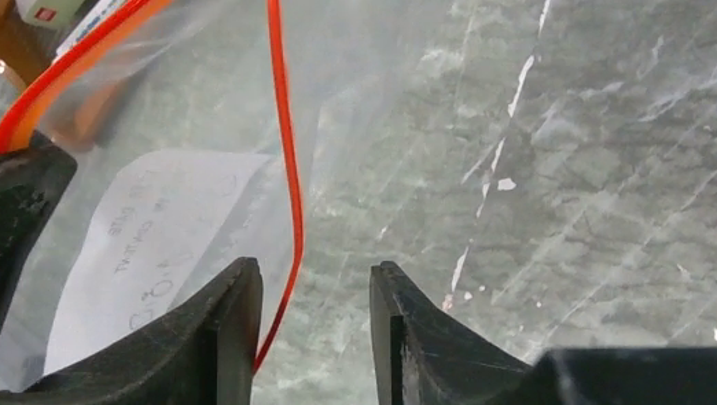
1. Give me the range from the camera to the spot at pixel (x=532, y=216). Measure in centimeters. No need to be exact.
Roughly 29 cm from the viewpoint.
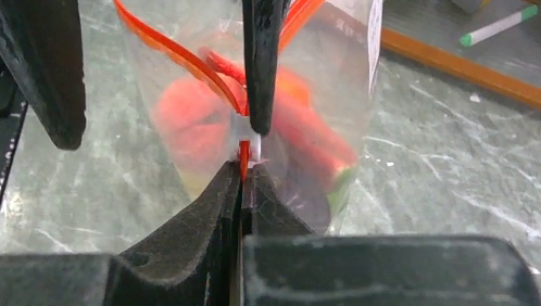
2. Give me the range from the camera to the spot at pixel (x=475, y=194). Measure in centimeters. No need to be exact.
Roughly 43 cm from the viewpoint.
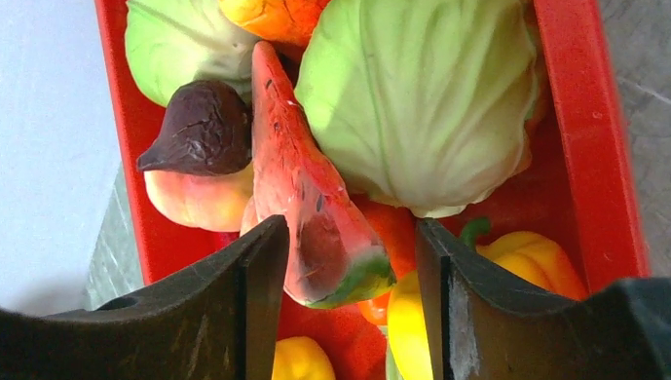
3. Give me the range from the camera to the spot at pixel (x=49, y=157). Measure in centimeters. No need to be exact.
Roughly 45 cm from the viewpoint.
